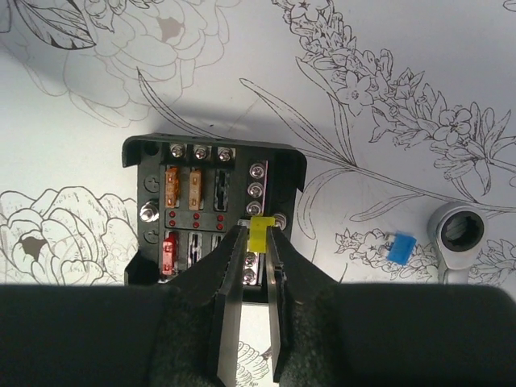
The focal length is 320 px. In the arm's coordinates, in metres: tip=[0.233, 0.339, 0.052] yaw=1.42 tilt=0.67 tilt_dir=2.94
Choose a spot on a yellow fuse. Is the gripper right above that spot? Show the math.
Yellow fuse: pixel (259, 226)
Going straight down, the gripper lands at: (248, 224)
Gap right in the image ≈ 0.005 m
Gap up in the image ≈ -0.001 m
Image right, in the arm's axes = (cos(yaw), sin(yaw)) = (cos(1.42), sin(1.42)) = (0.150, 0.989)
Image up, in the arm's axes = (-sin(yaw), cos(yaw)) = (-0.989, 0.150)
Move = gap right · image right + gap up · image up = 0.005 · (0.150, 0.989) + (-0.001) · (-0.989, 0.150) = (0.002, 0.005) m
Goal = tip + move = (0.233, 0.339) + (0.002, 0.005) = (0.235, 0.344) m
Distance to move = √(0.002² + 0.005²) = 0.005 m
Lined up (within 0.02 m)? 0.005 < 0.02, so yes
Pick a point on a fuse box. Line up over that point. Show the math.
Fuse box: pixel (203, 185)
Going straight down, the gripper lands at: (248, 224)
Gap right in the image ≈ -0.023 m
Gap up in the image ≈ 0.020 m
Image right, in the arm's axes = (cos(yaw), sin(yaw)) = (cos(1.42), sin(1.42)) = (0.150, 0.989)
Image up, in the arm's axes = (-sin(yaw), cos(yaw)) = (-0.989, 0.150)
Move = gap right · image right + gap up · image up = -0.023 · (0.150, 0.989) + 0.020 · (-0.989, 0.150) = (-0.023, -0.020) m
Goal = tip + move = (0.233, 0.339) + (-0.023, -0.020) = (0.210, 0.319) m
Distance to move = √((-0.023)² + (-0.020)²) = 0.030 m
Lined up before moving (within 0.02 m)? 0.030 ≥ 0.02, so no
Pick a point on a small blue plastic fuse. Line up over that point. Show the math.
Small blue plastic fuse: pixel (404, 243)
Going straight down, the gripper lands at: (248, 224)
Gap right in the image ≈ 0.097 m
Gap up in the image ≈ -0.023 m
Image right, in the arm's axes = (cos(yaw), sin(yaw)) = (cos(1.42), sin(1.42)) = (0.150, 0.989)
Image up, in the arm's axes = (-sin(yaw), cos(yaw)) = (-0.989, 0.150)
Move = gap right · image right + gap up · image up = 0.097 · (0.150, 0.989) + (-0.023) · (-0.989, 0.150) = (0.037, 0.092) m
Goal = tip + move = (0.233, 0.339) + (0.037, 0.092) = (0.270, 0.431) m
Distance to move = √(0.037² + 0.092²) = 0.099 m
Lined up before moving (within 0.02 m)? 0.099 ≥ 0.02, so no
